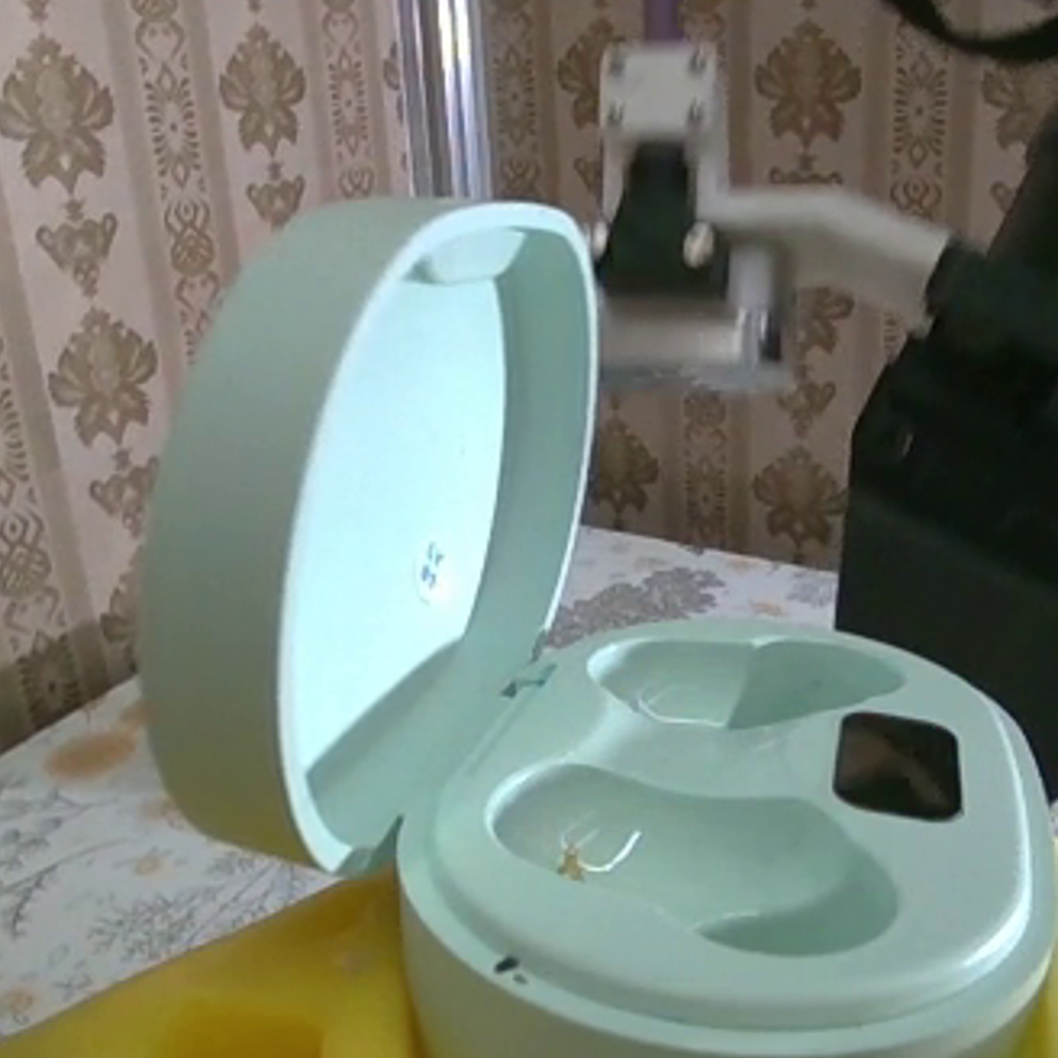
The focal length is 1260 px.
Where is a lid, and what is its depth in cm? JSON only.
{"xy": [375, 453], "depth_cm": 8.3}
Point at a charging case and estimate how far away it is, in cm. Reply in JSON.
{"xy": [727, 869], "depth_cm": 7.5}
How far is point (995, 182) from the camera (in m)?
0.73
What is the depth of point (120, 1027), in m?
0.07
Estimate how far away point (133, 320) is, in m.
0.67
